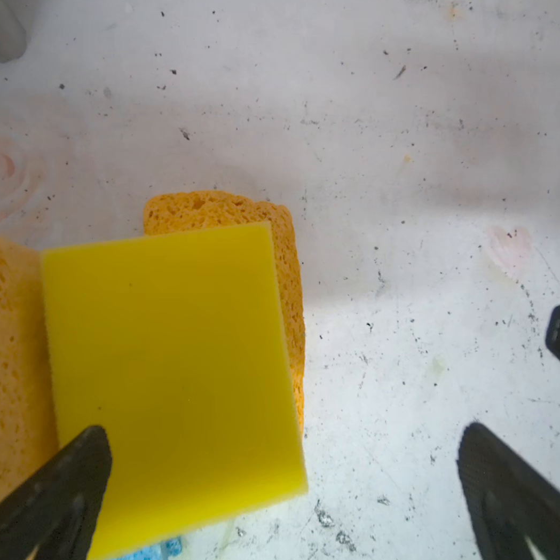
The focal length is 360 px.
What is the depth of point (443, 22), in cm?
23.2
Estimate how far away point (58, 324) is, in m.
0.10
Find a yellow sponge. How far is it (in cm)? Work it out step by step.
Location: (175, 367)
Endpoints: (55, 411), (290, 371)
Apparent size = √((290 − 55)² + (411 − 371)²) = 238 px
Real size ≈ 7.0 cm
Distance = focal length × real size / apparent size = 360 × 7.0 / 238 = 10.6 cm
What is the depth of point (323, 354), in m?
0.19
